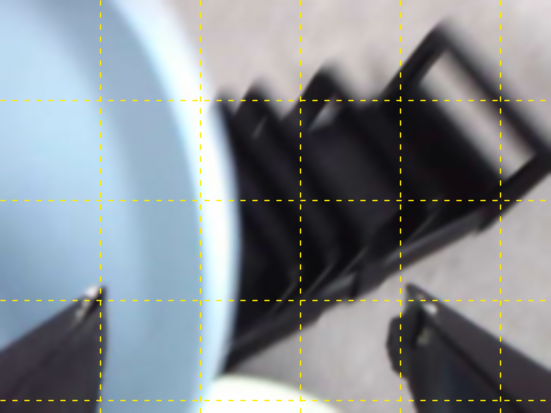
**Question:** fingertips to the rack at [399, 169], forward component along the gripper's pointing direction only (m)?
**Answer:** 0.244

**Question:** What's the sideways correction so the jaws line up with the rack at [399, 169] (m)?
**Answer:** 0.079 to the right

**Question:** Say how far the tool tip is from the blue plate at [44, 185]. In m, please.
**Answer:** 0.172

